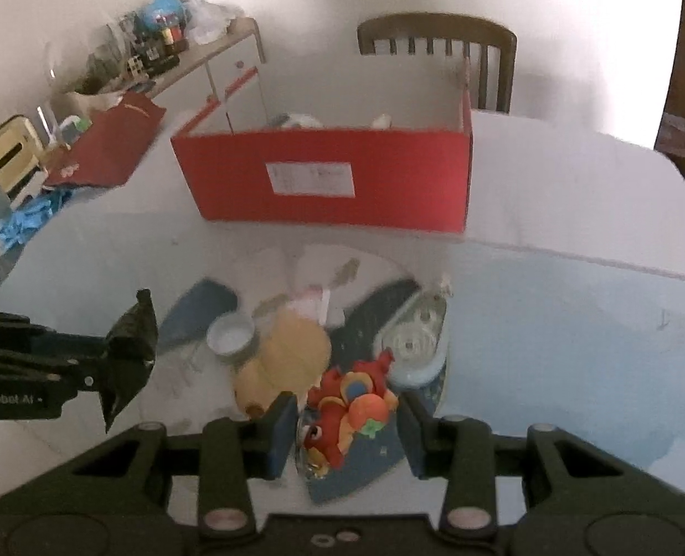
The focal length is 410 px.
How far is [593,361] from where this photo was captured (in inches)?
10.27

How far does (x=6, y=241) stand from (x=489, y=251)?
695 millimetres

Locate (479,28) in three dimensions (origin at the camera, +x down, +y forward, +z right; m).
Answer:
(-0.680, 0.922, 0.363)

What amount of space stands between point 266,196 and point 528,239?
25.2 centimetres

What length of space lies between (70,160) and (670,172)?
35.92 inches

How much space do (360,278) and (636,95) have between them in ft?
3.856

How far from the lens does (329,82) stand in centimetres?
49.1

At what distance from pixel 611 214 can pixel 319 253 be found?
0.308 m

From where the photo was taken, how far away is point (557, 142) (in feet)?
1.542

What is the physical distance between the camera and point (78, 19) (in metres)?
0.815

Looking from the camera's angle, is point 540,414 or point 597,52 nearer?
point 540,414

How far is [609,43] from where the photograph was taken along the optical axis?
0.843 m

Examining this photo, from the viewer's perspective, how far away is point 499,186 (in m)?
0.416

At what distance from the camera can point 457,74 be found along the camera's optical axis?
44.0cm

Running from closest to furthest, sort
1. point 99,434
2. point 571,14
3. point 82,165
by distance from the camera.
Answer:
point 99,434
point 82,165
point 571,14

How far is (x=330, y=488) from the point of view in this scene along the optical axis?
23.1 centimetres

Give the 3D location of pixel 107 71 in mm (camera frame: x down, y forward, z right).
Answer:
(-565, 873, -626)

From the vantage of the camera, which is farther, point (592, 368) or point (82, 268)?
point (82, 268)

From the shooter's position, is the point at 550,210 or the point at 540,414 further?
the point at 550,210

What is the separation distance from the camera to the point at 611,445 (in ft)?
0.706

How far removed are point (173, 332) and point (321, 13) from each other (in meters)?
1.124

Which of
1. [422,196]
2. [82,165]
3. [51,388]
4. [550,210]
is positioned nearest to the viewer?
[51,388]

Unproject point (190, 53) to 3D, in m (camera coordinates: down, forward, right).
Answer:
(-0.660, 1.019, -0.442)
